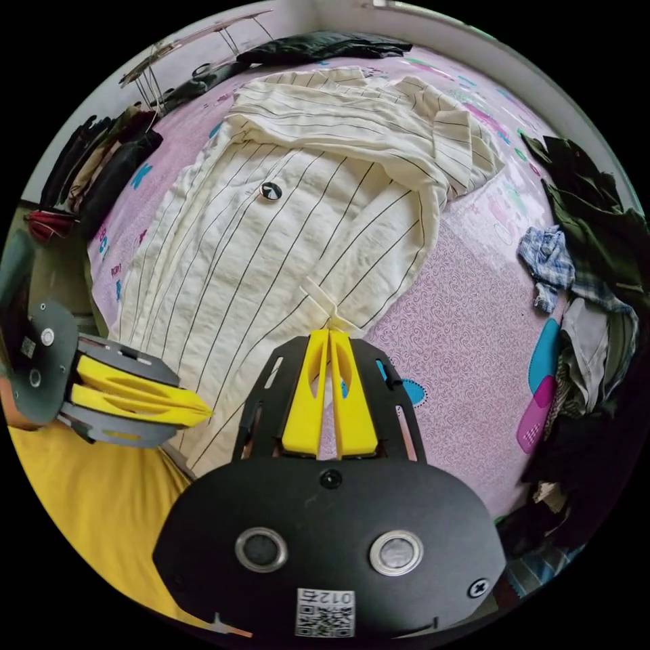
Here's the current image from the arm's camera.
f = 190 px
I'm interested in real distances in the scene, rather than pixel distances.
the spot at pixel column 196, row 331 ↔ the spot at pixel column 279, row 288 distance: 10cm
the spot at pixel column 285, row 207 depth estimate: 16cm
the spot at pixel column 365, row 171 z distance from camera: 16cm
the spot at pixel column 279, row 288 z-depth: 17cm
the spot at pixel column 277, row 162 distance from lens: 17cm
